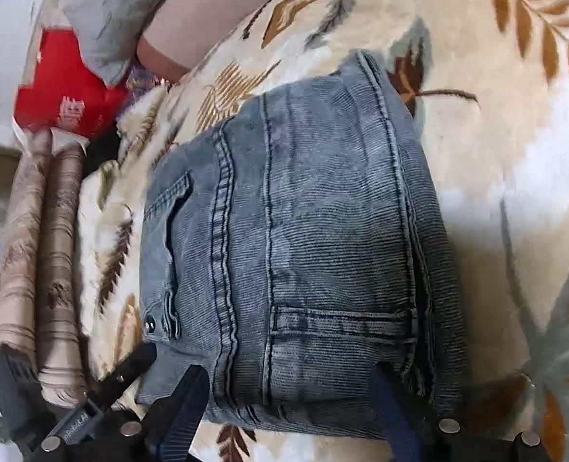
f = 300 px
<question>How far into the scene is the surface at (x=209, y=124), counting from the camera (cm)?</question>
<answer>~34.4 centimetres.</answer>
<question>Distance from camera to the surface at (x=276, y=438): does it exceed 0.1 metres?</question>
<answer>Yep.</answer>
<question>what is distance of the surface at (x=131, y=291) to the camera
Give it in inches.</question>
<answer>~14.7 inches.</answer>
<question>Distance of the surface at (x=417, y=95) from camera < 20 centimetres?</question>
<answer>Yep.</answer>
